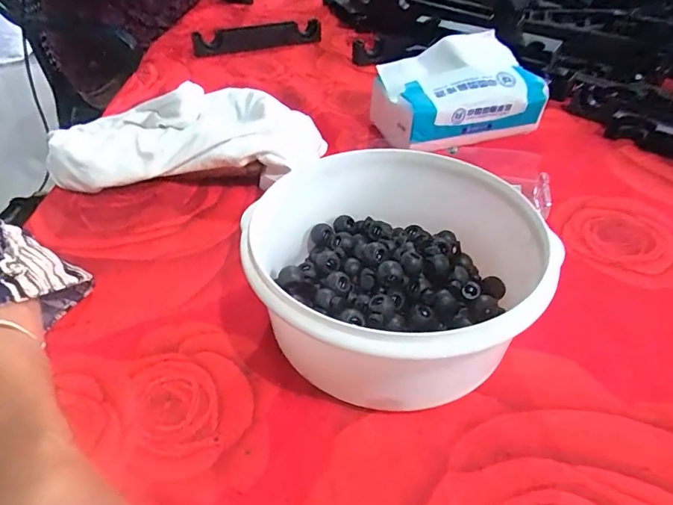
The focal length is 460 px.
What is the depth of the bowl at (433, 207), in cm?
26.9
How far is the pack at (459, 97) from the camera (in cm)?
46.9
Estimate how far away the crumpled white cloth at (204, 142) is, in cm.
41.8
